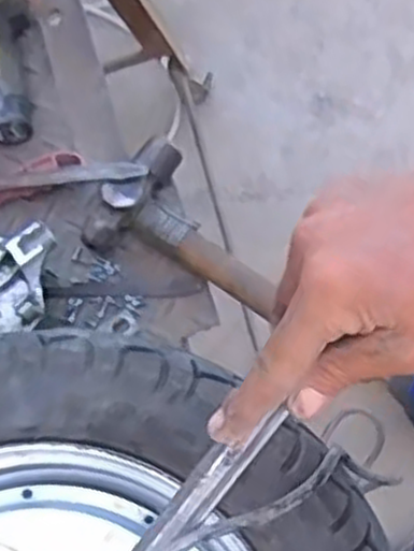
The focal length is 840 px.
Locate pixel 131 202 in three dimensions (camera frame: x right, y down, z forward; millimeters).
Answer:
(-70, -67, 818)

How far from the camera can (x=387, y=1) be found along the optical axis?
187.9 cm

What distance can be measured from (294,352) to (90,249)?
1.755 ft

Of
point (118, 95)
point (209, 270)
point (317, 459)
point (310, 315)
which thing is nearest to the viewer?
point (310, 315)

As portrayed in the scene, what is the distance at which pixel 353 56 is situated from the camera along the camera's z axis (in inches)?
71.81

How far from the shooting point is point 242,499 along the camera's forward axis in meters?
0.432

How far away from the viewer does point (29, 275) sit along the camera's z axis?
790 mm

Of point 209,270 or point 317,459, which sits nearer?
point 317,459

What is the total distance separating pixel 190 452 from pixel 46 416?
0.265 feet

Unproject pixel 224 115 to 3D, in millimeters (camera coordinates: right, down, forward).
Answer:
(37, -310, 1696)

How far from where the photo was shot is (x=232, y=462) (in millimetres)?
379

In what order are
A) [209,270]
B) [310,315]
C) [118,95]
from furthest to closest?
[118,95], [209,270], [310,315]

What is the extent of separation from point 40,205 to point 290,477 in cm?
52.8

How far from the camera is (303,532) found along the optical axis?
41.6 cm

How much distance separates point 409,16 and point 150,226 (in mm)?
1277

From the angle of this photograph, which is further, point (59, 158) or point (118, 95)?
point (118, 95)

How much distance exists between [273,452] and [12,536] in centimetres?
14.5

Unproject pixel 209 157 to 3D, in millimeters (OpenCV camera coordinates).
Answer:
(7, -223, 1651)

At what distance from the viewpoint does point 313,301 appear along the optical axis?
0.321 metres

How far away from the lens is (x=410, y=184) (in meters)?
0.331

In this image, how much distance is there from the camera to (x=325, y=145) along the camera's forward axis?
1.779m

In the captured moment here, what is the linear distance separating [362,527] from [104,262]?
1.585ft

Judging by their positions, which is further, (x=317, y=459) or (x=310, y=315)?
(x=317, y=459)
